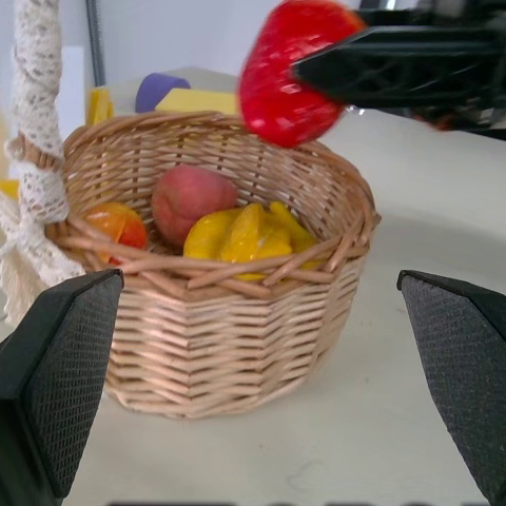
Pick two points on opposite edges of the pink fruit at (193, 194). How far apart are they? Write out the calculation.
True size ≈ 6.4 cm
Edges: (154, 222), (221, 175)
Size in pixels = √((221 - 154)² + (222 - 175)²) = 82 px
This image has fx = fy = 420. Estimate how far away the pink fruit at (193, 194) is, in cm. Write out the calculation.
Depth = focal length × true size / size in pixels = 420 × 6.4 / 82 = 32.8 cm
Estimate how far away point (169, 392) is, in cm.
21.5
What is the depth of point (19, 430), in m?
0.059
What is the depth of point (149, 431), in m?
0.218
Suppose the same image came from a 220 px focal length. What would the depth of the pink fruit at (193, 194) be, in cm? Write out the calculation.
Depth = focal length × true size / size in pixels = 220 × 6.4 / 82 = 17.2 cm
